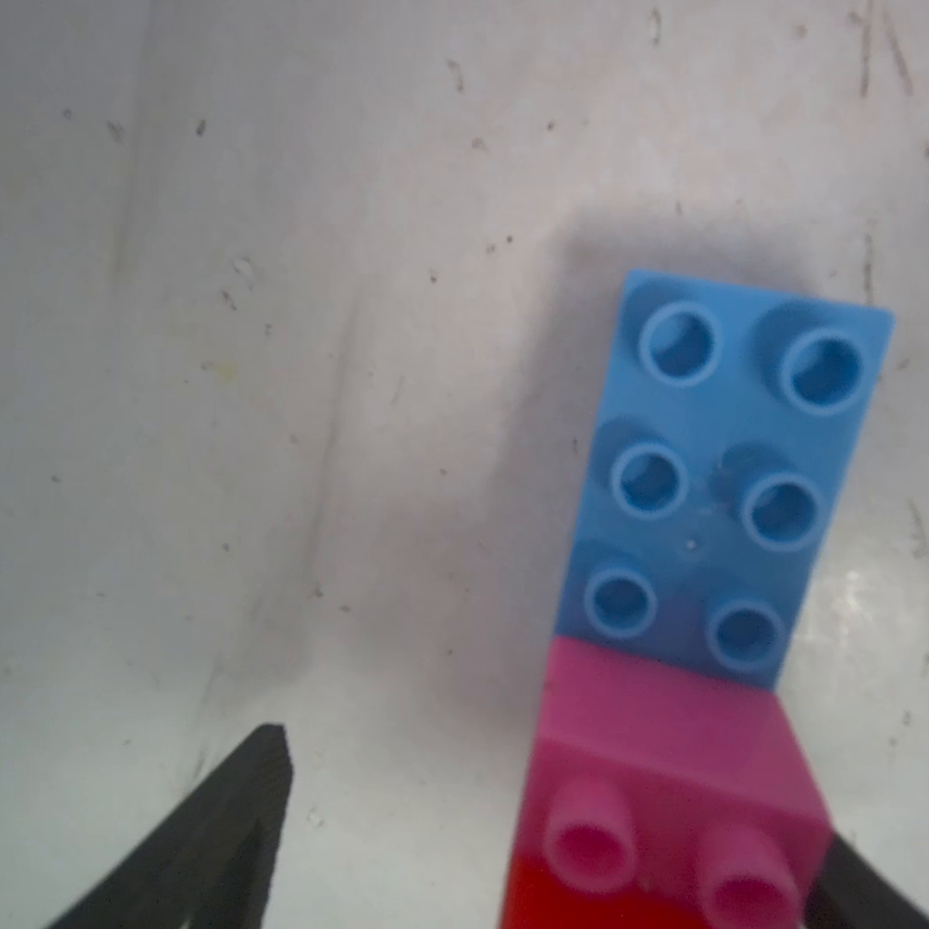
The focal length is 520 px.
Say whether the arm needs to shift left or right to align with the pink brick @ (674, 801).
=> Right
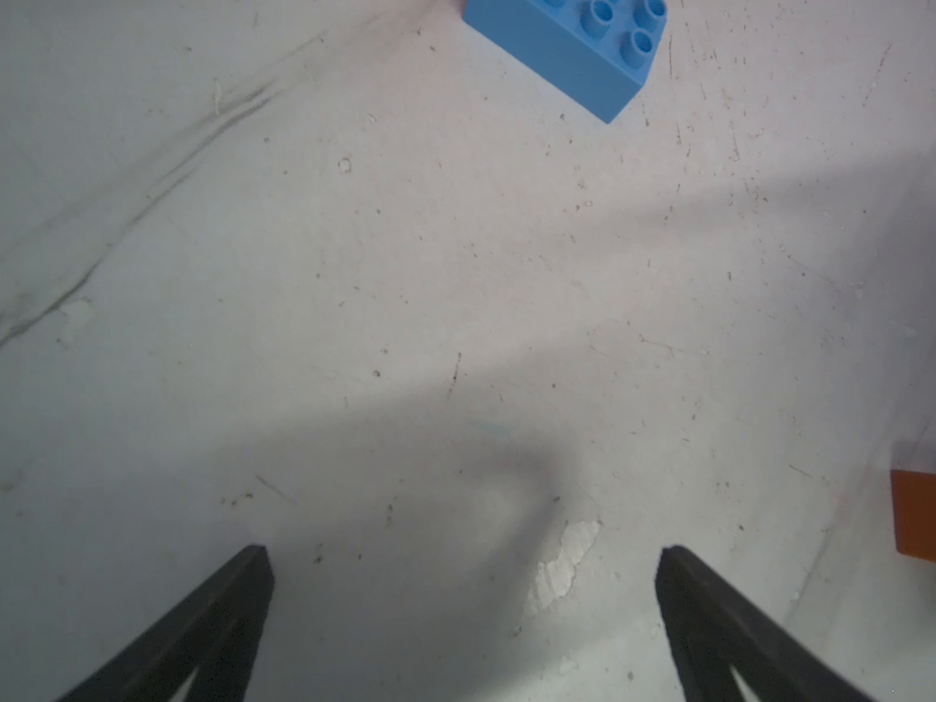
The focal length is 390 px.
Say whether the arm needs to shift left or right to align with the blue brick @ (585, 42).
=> Right
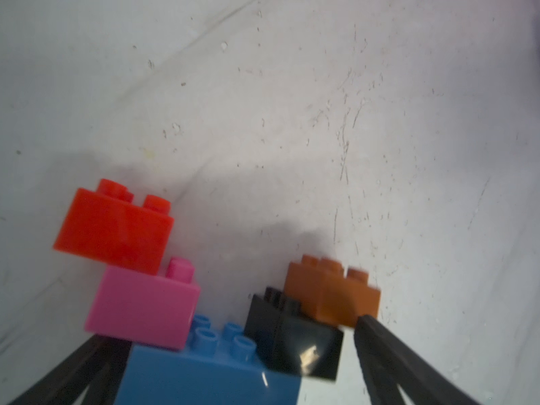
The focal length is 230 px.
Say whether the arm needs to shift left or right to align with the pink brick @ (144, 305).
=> Left
